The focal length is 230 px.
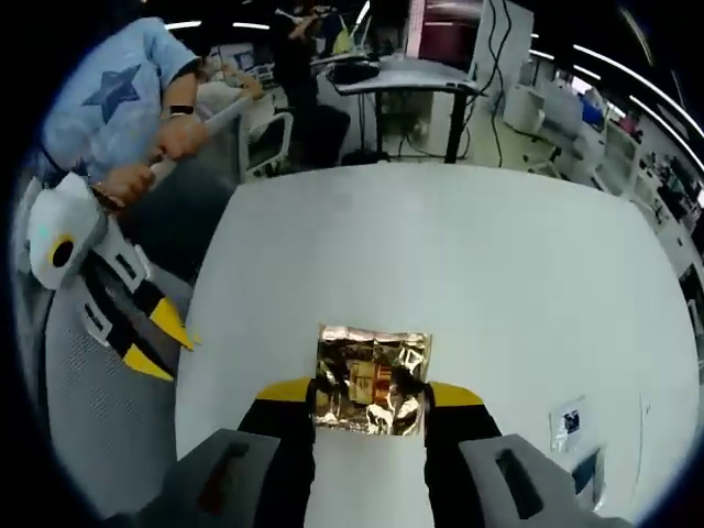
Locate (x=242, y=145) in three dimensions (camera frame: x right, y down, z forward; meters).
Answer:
(-0.280, -0.293, 0.412)

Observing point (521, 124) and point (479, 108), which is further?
point (479, 108)

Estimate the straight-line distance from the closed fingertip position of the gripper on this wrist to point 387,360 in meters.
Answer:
0.016

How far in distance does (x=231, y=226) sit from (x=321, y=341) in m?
0.249

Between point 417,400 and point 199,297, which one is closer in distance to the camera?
point 417,400

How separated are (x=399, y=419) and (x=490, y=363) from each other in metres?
0.114

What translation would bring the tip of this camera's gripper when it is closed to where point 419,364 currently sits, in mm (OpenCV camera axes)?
(17, -7, -11)

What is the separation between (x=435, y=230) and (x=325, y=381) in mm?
207

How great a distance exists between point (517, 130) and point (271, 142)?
303.0 cm

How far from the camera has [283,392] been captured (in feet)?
0.284

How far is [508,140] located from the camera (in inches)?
79.23

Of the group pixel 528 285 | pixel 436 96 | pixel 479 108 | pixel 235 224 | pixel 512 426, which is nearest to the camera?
pixel 512 426

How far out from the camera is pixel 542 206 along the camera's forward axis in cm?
29.0

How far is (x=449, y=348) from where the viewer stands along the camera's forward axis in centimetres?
18.3

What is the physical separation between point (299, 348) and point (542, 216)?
37.5cm

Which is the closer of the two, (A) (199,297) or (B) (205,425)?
(B) (205,425)

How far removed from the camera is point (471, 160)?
166.9 cm

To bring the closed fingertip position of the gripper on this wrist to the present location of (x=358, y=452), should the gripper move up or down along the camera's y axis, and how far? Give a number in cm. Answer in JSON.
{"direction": "down", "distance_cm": 7.9}

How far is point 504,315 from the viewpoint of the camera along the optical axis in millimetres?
196

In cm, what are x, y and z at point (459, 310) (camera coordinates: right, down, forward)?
(8.6, 3.3, 20.2)

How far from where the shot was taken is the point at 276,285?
22.4 cm

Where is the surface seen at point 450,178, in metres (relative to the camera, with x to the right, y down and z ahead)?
(0.128, -0.147, 0.318)

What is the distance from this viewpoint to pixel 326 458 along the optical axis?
0.446 ft

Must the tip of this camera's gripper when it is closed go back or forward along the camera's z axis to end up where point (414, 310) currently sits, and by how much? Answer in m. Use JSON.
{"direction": "forward", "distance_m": 0.077}

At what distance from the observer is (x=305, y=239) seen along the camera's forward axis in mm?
256

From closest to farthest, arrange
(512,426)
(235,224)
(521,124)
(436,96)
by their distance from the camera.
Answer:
(512,426), (235,224), (436,96), (521,124)

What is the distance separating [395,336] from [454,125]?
62.5 centimetres
